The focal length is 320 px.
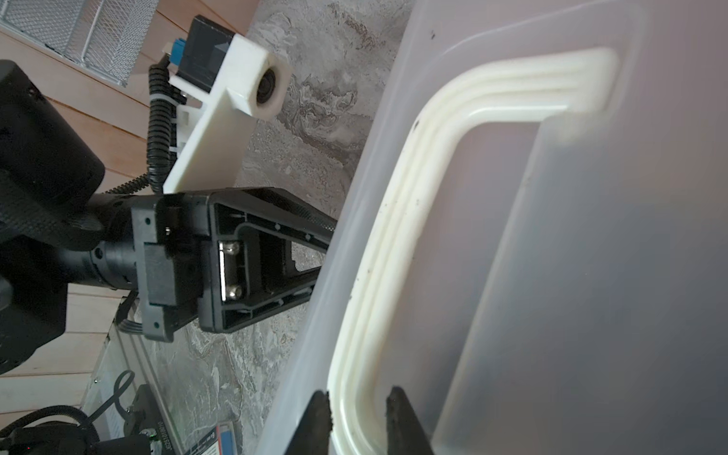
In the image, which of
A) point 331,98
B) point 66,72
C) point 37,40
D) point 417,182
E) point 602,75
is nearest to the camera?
point 602,75

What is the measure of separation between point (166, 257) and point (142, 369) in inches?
17.76

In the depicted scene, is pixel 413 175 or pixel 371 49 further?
pixel 371 49

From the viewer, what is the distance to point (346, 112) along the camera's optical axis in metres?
0.330

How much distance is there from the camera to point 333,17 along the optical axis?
38.4 cm

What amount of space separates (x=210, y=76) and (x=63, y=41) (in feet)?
1.396

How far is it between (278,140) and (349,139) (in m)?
0.122

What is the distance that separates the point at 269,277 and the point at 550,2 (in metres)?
0.156

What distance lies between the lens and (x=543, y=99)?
3.54 inches

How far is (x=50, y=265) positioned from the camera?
0.579 ft

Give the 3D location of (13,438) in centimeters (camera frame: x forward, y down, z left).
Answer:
(28.4, 17.9, 31.7)

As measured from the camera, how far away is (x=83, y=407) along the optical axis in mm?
580

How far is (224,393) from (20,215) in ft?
0.881

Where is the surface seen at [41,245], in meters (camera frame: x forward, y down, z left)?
(0.174, 0.009, 0.179)

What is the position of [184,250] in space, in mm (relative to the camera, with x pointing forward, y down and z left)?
(151, 10, 86)

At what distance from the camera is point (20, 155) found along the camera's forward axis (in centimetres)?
13.9

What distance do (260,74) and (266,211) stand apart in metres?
0.063

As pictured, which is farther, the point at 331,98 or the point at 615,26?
the point at 331,98

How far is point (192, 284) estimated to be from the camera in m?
0.151

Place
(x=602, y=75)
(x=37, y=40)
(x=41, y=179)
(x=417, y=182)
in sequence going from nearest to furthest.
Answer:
(x=602, y=75), (x=417, y=182), (x=41, y=179), (x=37, y=40)

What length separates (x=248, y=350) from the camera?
1.109 ft

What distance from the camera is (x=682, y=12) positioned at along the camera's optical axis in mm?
79

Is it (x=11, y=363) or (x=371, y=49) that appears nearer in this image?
(x=11, y=363)
